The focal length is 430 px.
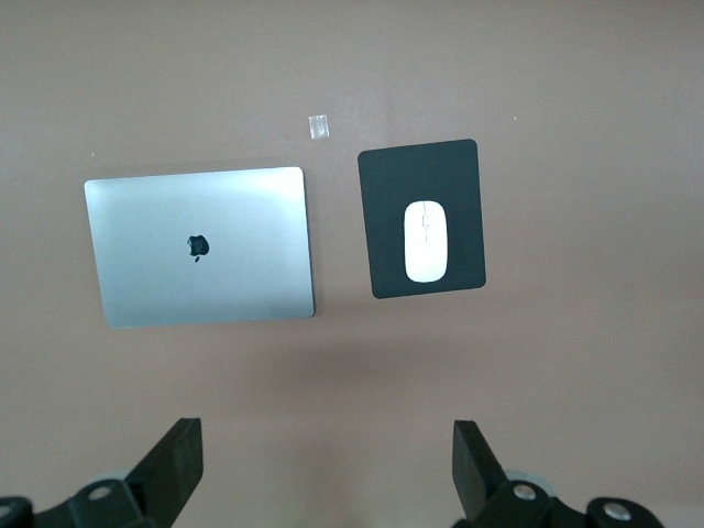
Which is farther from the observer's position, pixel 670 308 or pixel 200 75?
pixel 670 308

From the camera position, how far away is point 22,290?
61.3cm

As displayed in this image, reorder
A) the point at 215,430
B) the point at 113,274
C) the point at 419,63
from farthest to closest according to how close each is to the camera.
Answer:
the point at 215,430, the point at 113,274, the point at 419,63

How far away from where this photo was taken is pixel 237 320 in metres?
0.611

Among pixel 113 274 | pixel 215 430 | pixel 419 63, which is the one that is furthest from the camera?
pixel 215 430

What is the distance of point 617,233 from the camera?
592mm

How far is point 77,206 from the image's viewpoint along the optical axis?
592 mm

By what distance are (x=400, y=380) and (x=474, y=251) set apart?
0.710 feet

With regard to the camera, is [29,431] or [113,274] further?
[29,431]

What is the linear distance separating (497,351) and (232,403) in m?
0.402

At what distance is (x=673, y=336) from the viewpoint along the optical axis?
0.616 metres

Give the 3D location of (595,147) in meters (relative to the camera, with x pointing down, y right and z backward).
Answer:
(-0.164, 0.325, -0.573)

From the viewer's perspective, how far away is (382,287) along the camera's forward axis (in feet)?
1.994

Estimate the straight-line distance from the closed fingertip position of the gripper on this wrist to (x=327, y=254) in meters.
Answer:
0.445

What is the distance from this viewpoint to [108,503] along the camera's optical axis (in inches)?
4.01

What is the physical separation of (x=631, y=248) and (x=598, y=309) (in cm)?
9.7

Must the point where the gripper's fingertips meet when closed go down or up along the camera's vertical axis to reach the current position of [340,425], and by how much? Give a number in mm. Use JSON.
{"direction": "down", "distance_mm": 174}

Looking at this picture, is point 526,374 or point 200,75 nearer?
point 200,75

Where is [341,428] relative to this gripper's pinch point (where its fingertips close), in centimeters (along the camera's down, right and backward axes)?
(18.0, -1.1, -48.1)

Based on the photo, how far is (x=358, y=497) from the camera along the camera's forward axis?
2.181ft

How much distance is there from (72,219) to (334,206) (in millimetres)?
372

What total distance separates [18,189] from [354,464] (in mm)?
628

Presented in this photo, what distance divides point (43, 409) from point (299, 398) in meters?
0.393

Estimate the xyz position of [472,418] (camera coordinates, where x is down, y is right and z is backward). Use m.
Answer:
(0.226, 0.176, -0.640)

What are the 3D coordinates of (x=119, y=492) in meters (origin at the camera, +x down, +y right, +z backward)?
(0.056, -0.059, -0.106)

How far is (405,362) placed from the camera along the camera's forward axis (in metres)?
0.627

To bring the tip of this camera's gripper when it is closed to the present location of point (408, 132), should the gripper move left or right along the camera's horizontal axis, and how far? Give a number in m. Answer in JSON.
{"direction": "right", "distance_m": 0.082}
